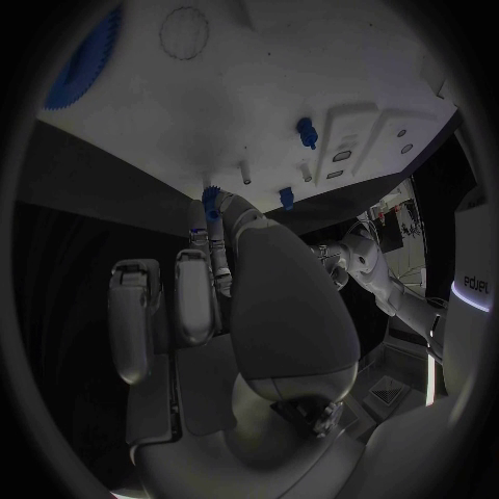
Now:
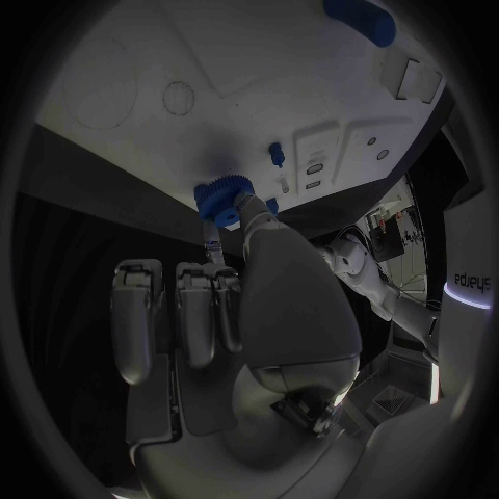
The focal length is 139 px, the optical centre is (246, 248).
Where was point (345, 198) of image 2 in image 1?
[359, 190]
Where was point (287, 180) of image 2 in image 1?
[309, 167]
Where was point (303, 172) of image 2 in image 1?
[329, 158]
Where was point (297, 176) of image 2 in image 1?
[321, 163]
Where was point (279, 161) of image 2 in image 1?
[311, 141]
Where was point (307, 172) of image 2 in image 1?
[333, 158]
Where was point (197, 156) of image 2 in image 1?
[203, 126]
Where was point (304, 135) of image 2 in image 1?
[341, 114]
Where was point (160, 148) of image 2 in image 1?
[152, 113]
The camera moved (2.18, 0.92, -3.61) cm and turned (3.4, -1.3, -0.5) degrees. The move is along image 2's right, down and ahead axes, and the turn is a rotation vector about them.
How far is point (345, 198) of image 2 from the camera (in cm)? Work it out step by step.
Same point in image 1: (359, 190)
Lens distortion: too large to triangulate
Estimated depth ≈ 28.0 cm
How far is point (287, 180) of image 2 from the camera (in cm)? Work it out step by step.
Same point in image 1: (309, 167)
Lens distortion: too large to triangulate
Estimated depth ≈ 19.1 cm
